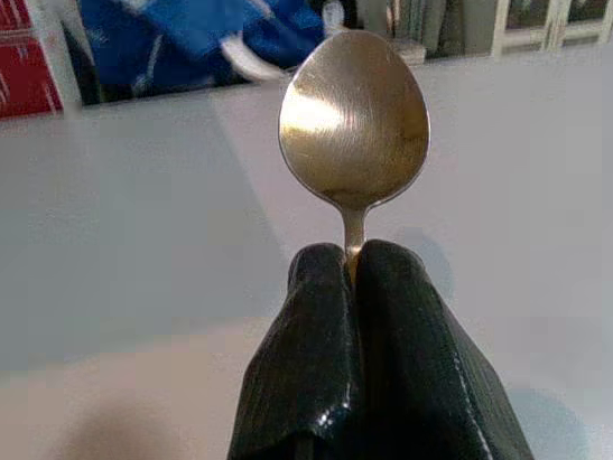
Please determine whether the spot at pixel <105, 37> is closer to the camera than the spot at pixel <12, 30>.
No.
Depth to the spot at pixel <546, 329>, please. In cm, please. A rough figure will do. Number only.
21
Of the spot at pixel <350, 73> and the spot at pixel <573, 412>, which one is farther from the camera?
spot at pixel <573, 412>
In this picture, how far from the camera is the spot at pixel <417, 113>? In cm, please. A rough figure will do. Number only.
12
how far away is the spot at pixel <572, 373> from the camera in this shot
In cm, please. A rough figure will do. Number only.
18
